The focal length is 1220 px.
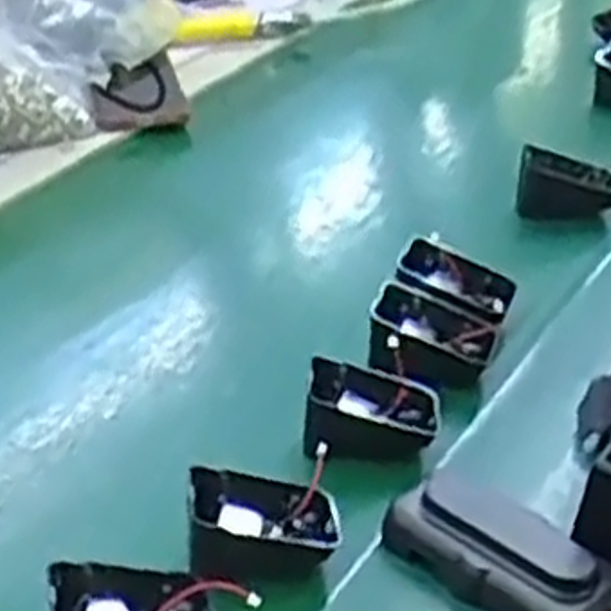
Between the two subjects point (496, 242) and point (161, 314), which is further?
point (496, 242)

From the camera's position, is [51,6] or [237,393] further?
[51,6]

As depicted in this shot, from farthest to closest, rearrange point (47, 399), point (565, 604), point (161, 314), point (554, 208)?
point (554, 208) > point (161, 314) > point (47, 399) > point (565, 604)

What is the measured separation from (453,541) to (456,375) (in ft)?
0.54

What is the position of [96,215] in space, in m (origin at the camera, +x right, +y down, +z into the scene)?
(-0.170, -0.074, 0.992)

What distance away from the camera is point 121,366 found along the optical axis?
2.285 feet

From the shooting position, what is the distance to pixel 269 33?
47.53 inches

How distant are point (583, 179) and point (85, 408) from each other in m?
0.40

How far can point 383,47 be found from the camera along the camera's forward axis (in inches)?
50.42

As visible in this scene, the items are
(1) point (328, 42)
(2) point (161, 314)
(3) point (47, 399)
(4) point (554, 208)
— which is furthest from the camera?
(1) point (328, 42)

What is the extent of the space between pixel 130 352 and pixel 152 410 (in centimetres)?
6.2

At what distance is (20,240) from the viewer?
0.96 m

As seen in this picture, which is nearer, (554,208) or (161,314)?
(161,314)

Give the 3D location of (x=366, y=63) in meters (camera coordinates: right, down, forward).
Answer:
(0.060, -0.243, 1.266)

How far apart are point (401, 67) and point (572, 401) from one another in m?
0.71

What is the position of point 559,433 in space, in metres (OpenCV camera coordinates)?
(0.133, 0.068, 0.659)

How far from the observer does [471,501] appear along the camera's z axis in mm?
538

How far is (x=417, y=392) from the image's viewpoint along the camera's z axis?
2.093 ft

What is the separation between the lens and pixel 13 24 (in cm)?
94.7

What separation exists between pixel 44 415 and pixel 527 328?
13.82 inches

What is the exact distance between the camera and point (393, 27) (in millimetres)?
1273

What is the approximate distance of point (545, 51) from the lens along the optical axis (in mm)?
1181

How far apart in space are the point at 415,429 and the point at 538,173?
30.2 cm
